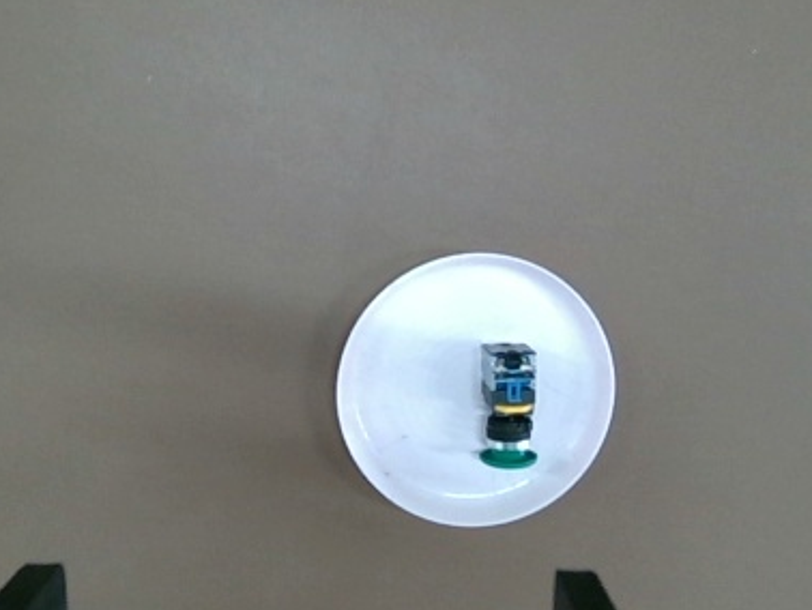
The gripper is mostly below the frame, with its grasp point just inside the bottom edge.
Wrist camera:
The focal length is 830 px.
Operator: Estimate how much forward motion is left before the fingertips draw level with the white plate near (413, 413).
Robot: about 38.8 cm
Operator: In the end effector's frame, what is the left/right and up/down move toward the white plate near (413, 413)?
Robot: right by 4.2 cm; down by 7.0 cm
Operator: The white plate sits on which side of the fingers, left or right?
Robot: right
